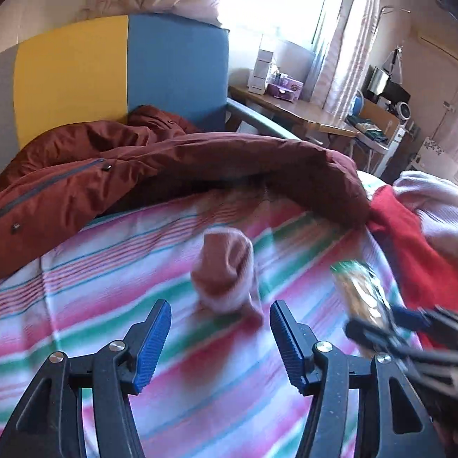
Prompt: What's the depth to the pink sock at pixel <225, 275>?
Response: 13.6 cm

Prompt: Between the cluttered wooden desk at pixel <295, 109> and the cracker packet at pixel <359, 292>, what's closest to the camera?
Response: the cracker packet

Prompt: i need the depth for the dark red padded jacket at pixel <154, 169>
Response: 22.2 cm

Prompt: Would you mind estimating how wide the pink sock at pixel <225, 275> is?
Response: 4.5 cm

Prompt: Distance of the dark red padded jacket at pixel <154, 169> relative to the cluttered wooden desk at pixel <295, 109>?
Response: 83.9 cm

